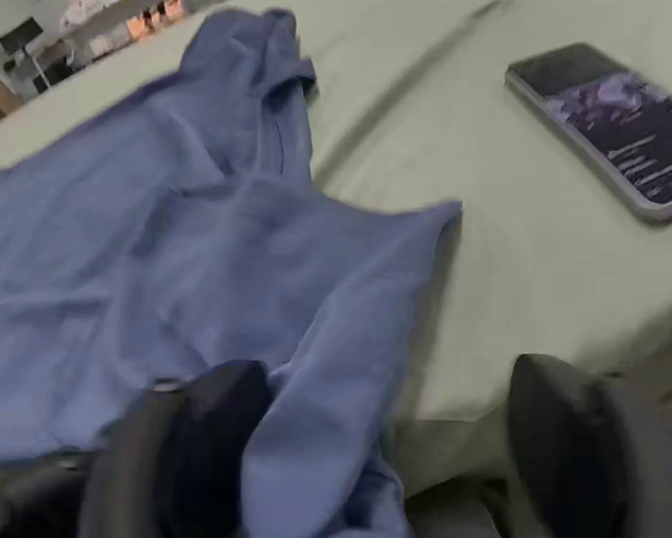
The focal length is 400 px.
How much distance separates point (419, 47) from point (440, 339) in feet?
0.882

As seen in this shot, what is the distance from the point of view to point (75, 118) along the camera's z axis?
22.14 inches

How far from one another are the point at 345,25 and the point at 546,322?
0.410 m

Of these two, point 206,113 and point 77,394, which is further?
point 206,113

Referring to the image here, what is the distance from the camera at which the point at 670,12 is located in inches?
8.76

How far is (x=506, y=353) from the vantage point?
0.136m

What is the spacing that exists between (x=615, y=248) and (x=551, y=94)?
114 mm

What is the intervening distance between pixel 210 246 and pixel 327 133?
11.3 centimetres

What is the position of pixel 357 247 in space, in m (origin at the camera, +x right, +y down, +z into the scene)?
(0.010, -0.009, 0.178)

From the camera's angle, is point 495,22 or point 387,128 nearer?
point 387,128

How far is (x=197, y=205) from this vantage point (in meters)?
0.242

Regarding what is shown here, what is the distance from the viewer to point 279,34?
0.363m

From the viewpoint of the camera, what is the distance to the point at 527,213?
0.166 m

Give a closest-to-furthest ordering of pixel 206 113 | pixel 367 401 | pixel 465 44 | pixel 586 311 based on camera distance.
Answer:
1. pixel 367 401
2. pixel 586 311
3. pixel 465 44
4. pixel 206 113

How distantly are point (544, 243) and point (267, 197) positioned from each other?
0.140m

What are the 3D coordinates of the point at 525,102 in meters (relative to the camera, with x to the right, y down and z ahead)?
(0.116, -0.100, 0.212)

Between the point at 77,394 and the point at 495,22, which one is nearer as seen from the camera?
the point at 77,394

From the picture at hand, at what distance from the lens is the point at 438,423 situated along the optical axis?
13.5cm

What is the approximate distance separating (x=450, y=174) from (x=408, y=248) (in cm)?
6.6

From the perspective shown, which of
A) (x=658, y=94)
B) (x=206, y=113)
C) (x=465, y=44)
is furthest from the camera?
(x=206, y=113)

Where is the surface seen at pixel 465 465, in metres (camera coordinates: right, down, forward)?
(0.048, 0.080, 0.144)

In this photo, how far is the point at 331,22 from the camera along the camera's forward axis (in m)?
0.427

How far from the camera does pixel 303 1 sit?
56.4cm
